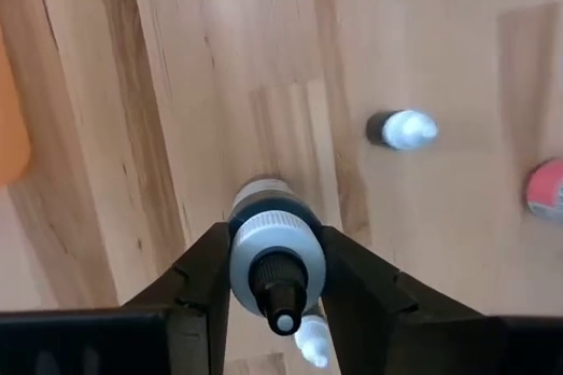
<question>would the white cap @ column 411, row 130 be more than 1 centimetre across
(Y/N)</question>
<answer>Y</answer>
